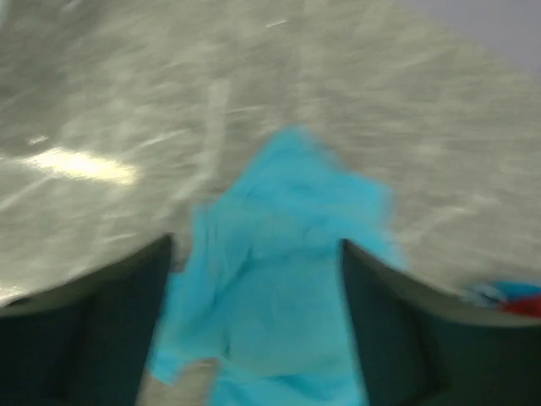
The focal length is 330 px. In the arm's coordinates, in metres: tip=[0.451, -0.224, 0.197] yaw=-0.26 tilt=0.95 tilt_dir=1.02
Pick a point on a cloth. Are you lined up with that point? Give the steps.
Cloth: at (256, 302)
Where the gripper would land, going straight down: (193, 224)
Gap right in the picture ≈ 0.064 m
Gap up in the picture ≈ -0.079 m
Picture right, in the arm's axes = (cos(yaw), sin(yaw)) = (cos(-0.26), sin(-0.26)) = (0.966, -0.257)
Picture up, in the arm's axes = (-sin(yaw), cos(yaw)) = (0.257, 0.966)
Move = gap right · picture right + gap up · picture up = 0.064 · (0.966, -0.257) + (-0.079) · (0.257, 0.966) = (0.042, -0.093) m
Target = tip + move = (0.451, -0.224) + (0.042, -0.093) = (0.493, -0.317) m
Length of the move = √(0.042² + (-0.093)²) = 0.102 m
Lined up (within 0.02 m)? 0.102 ≥ 0.02, so no
